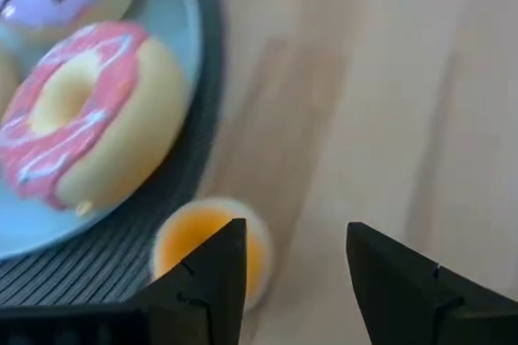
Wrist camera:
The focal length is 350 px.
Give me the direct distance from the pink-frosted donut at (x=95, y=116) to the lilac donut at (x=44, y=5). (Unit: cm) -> 7.3
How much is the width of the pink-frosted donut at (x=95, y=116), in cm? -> 6.8
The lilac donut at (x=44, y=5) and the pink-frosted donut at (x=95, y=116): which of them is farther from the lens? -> lilac donut
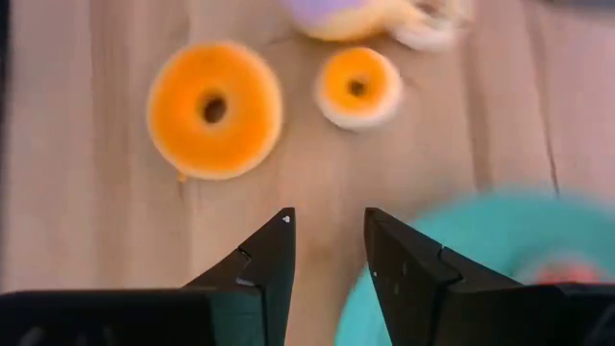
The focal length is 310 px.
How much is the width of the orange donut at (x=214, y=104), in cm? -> 7.5
